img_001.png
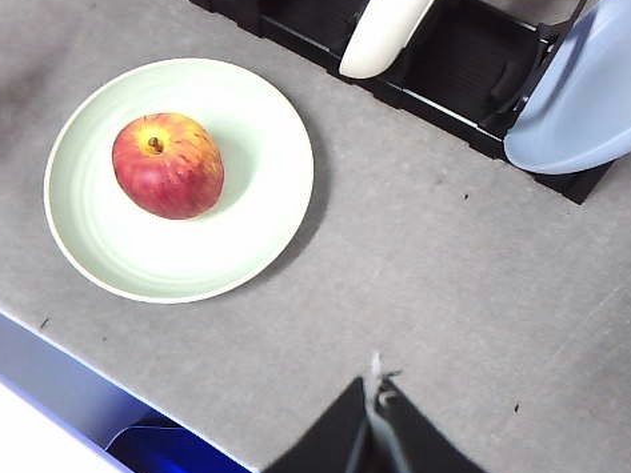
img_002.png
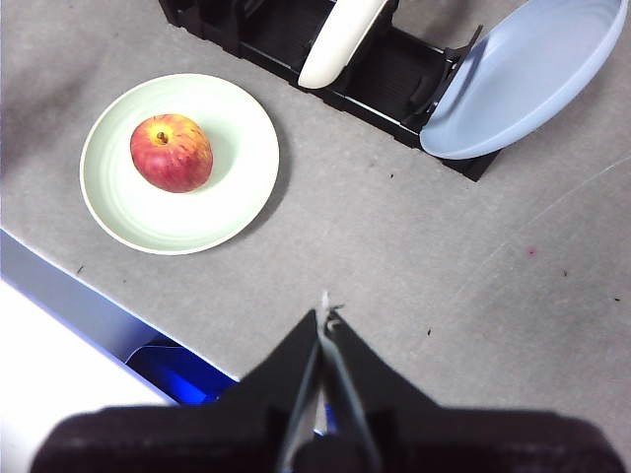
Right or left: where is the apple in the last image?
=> left
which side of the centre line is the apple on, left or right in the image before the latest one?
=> left
